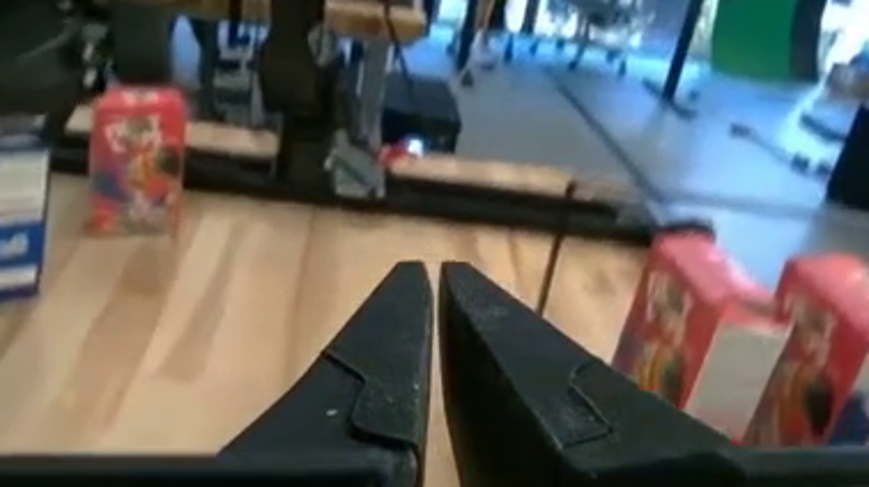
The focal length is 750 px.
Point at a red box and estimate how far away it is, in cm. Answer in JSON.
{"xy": [139, 113], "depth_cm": 60.1}
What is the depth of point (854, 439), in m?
0.29
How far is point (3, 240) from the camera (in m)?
0.49
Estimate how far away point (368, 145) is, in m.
0.78
